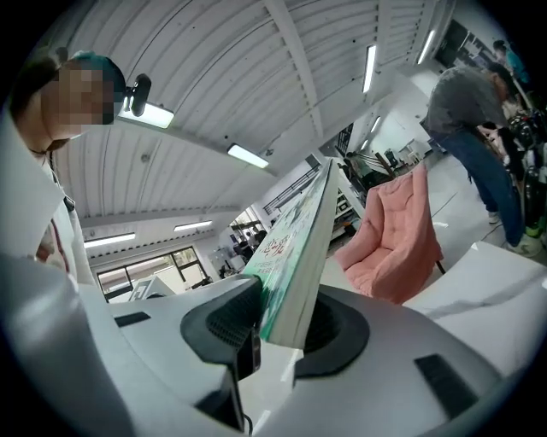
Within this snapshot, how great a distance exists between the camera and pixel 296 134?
302.9 cm

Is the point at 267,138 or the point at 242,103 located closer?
the point at 242,103

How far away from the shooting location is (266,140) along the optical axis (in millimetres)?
2659

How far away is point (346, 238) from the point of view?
2.988 metres

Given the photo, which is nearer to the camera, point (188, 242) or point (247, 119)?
point (247, 119)

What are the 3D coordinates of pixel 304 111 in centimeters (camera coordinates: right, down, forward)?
(67.4, -237.4, 236.0)

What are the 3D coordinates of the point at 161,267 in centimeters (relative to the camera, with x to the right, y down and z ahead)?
(-400.4, 178.4, 349.1)

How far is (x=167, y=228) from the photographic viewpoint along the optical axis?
3190 mm

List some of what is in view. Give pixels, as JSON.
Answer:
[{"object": "sofa", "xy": [395, 233]}, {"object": "book", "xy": [298, 257]}]

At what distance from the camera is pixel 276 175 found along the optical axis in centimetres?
430.0

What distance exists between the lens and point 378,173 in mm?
4871

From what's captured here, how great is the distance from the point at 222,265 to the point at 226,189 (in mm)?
3066

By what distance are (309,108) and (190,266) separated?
6212 millimetres

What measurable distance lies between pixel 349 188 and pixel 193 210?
14.593 feet

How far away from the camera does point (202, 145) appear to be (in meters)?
1.611

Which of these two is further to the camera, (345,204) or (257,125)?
(345,204)

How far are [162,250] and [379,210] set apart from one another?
5.732m

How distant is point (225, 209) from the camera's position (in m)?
4.363
